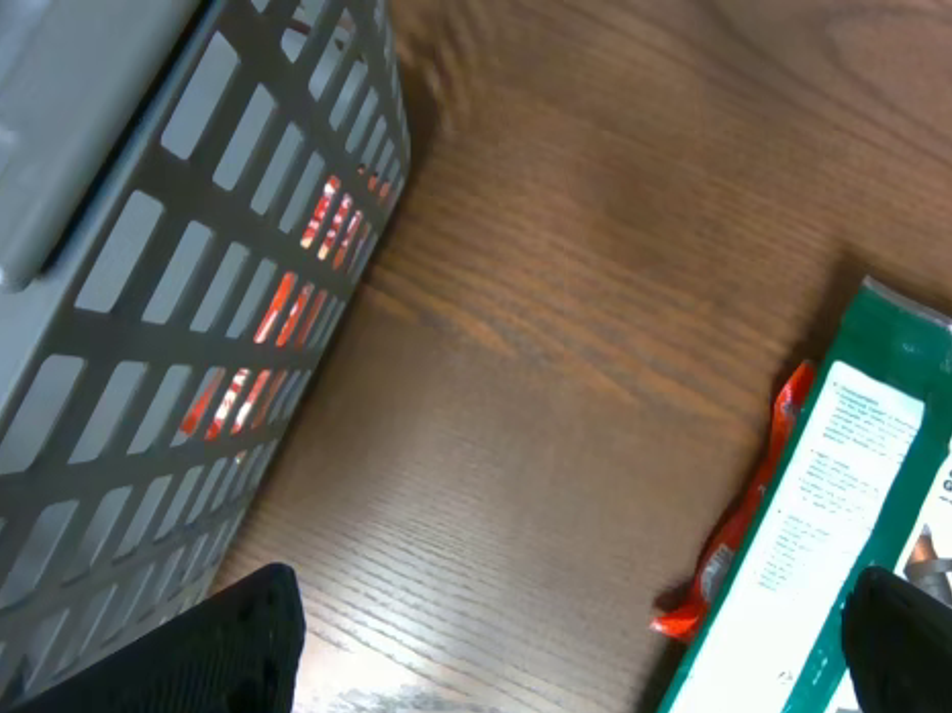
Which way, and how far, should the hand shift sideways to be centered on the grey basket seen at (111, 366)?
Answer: Left 10.0 cm
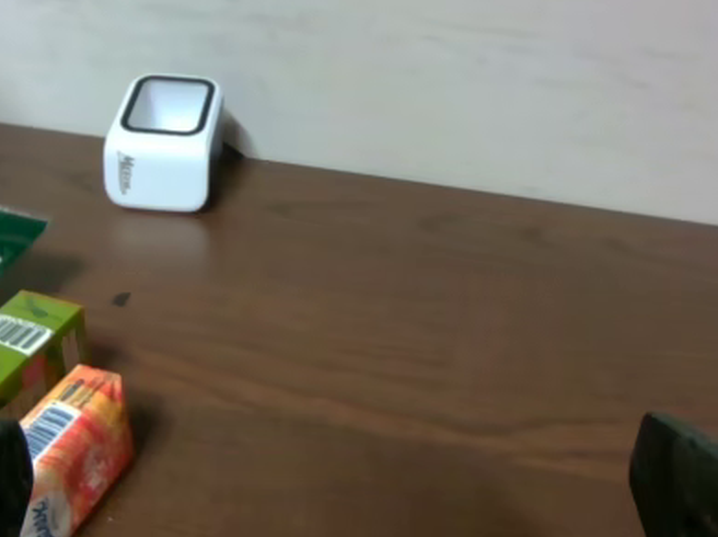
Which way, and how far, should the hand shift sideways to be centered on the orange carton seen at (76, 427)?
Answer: Left 10.0 cm
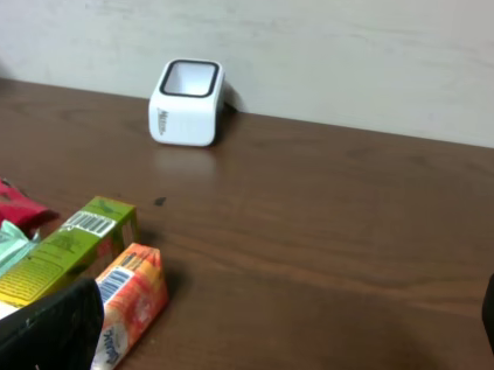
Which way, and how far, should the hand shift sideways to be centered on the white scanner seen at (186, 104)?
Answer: Left 13.2 cm
